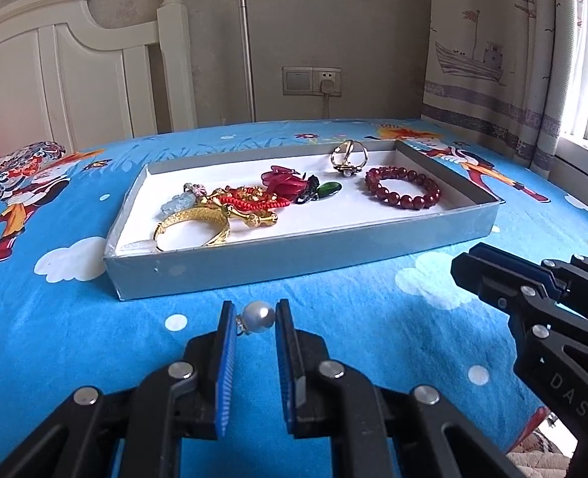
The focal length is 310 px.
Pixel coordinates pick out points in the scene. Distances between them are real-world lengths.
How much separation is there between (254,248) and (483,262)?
0.395ft

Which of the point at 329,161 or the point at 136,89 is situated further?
the point at 136,89

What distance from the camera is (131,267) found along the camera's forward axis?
154mm

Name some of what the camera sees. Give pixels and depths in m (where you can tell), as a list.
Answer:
- wall socket (312,81): 0.827 m
- pearl earring (258,316): 0.122 m
- grey shallow box (287,250): 0.177 m
- red cord bracelet (257,201)
- red bead bracelet (403,187)
- curtain (510,29)

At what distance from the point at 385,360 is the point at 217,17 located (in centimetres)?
92.0

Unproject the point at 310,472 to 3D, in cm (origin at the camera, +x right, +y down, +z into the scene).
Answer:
(0.9, 8.8, 9.3)

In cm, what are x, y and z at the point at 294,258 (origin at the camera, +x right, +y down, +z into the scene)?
(0.0, 1.1, 18.2)

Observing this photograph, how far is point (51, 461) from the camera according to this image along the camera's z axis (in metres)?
0.039

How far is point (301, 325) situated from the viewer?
6.26 inches

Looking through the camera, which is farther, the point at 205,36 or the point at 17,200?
the point at 205,36

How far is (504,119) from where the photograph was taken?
54.6 cm

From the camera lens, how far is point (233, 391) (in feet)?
0.407

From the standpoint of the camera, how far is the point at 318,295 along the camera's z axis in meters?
0.178

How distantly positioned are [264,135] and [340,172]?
0.203m

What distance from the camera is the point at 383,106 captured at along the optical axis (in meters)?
0.878

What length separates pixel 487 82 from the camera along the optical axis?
1.752ft

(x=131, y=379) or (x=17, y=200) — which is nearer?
(x=131, y=379)

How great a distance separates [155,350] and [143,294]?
4.1cm
